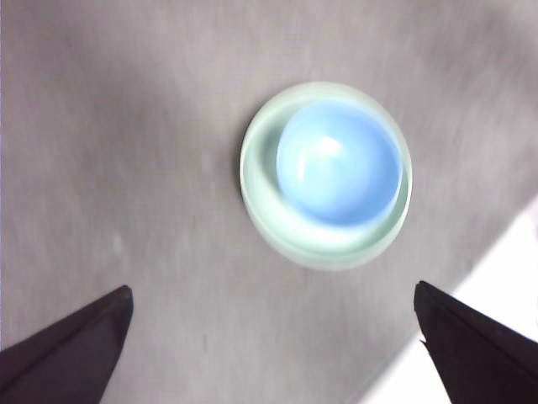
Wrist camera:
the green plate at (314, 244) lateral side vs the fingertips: right
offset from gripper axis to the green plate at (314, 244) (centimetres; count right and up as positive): (4, -12)
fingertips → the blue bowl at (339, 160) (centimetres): 35
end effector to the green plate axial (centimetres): 28
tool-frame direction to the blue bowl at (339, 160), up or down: down
